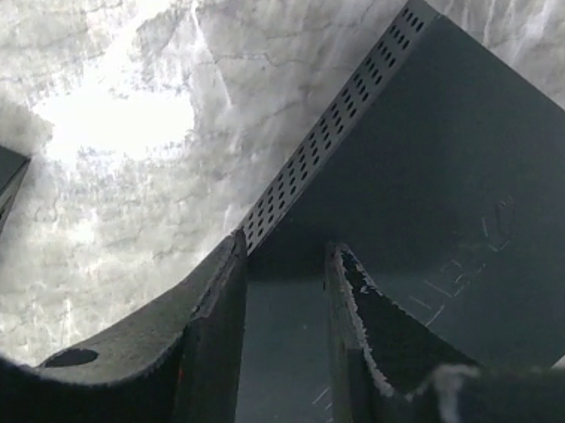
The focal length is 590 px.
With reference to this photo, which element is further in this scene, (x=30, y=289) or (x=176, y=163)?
(x=30, y=289)

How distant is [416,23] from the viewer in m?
0.13

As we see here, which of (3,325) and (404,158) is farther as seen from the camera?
(3,325)

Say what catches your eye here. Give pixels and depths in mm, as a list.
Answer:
- switch (492, 194): 143 mm

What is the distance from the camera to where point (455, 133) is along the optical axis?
0.441 ft

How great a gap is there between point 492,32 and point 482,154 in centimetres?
3.6

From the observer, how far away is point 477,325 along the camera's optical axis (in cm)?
16.5

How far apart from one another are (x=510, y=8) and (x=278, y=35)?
60 millimetres

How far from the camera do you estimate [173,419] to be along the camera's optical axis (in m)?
0.08

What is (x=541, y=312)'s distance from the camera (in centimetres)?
16.3

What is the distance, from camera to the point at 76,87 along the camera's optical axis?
0.15 meters

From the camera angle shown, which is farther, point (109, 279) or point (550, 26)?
point (109, 279)

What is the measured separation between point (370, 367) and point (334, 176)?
74 millimetres

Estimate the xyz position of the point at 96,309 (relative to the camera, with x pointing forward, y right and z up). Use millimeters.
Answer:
(190, -59, -31)

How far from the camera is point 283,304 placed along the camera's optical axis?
0.526 feet

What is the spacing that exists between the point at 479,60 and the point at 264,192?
69 mm

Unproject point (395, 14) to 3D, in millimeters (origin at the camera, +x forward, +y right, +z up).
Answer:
(145, 29, 50)

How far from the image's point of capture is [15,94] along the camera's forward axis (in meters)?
0.15
